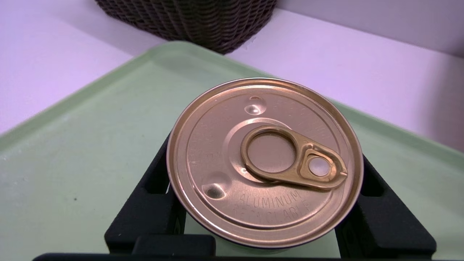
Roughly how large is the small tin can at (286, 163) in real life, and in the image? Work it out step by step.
Physical size ≈ 6.8 cm
Opposite edges: (166, 163), (362, 163)
Size in the image = 362 - 166 = 196 px
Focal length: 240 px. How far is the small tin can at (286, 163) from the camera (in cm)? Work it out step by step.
Depth = focal length * physical size / size in the image = 240 * 6.8 / 196 = 8.3 cm
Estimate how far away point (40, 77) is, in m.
0.26
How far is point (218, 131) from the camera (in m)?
0.09
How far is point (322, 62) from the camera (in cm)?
26.9
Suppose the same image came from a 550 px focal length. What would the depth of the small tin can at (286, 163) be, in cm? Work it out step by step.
Depth = focal length * physical size / size in the image = 550 * 6.8 / 196 = 19.1 cm
